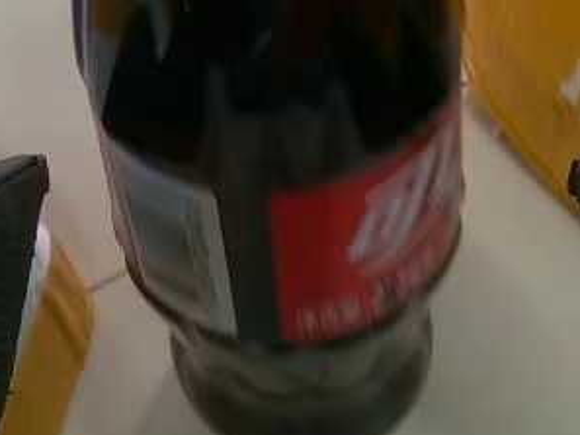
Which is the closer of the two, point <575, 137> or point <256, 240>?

point <256, 240>

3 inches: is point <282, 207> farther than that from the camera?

yep

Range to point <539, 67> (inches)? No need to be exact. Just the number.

7

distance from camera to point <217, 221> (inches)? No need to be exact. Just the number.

4

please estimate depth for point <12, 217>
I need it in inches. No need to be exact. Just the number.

4

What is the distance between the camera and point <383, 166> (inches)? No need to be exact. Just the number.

4

